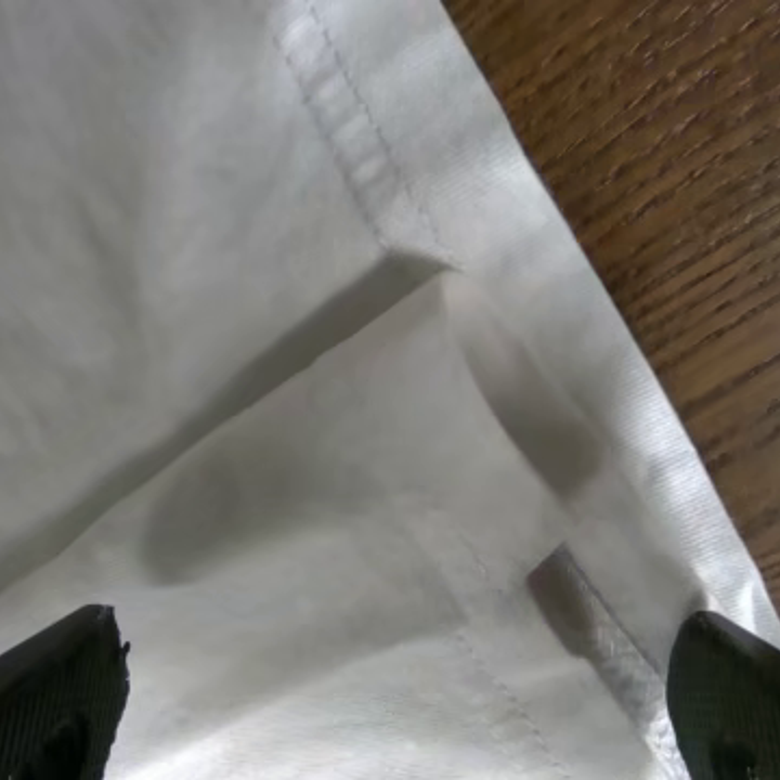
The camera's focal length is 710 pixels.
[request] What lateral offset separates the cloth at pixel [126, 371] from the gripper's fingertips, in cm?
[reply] left: 4.3 centimeters
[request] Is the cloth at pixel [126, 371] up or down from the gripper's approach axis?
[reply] up
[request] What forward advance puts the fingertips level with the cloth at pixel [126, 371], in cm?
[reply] 3.1 centimeters
